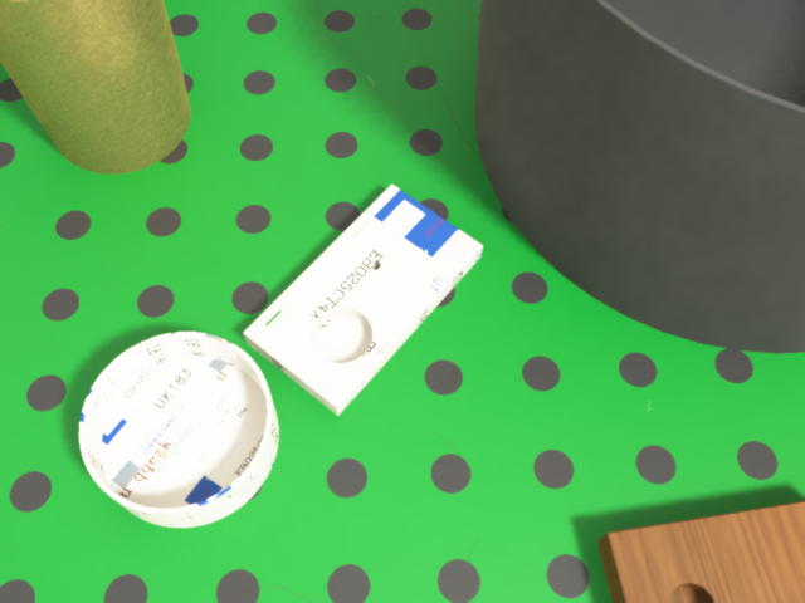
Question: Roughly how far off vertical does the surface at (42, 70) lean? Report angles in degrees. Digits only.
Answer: 1

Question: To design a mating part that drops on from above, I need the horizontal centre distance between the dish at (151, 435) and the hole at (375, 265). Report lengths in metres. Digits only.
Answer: 0.096

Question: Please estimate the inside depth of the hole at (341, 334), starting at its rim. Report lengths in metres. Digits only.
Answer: 0.007

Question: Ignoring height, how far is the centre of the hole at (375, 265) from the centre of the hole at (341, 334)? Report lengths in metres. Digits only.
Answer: 0.033

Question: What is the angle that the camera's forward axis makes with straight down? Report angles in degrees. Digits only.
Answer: 27

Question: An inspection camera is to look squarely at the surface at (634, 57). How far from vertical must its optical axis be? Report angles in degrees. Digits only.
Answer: 89

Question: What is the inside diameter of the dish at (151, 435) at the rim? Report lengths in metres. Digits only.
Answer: 0.063

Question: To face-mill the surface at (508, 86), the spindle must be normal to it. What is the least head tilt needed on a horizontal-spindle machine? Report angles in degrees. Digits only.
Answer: 2

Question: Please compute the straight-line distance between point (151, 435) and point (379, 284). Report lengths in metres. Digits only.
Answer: 0.102

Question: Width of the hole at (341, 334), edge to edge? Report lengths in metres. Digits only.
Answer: 0.024

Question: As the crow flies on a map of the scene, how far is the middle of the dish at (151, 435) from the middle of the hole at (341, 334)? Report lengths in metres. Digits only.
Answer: 0.067

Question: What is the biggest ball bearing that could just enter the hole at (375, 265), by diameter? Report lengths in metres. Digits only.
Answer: 0.004

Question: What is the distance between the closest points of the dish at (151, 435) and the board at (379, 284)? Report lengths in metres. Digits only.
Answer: 0.009

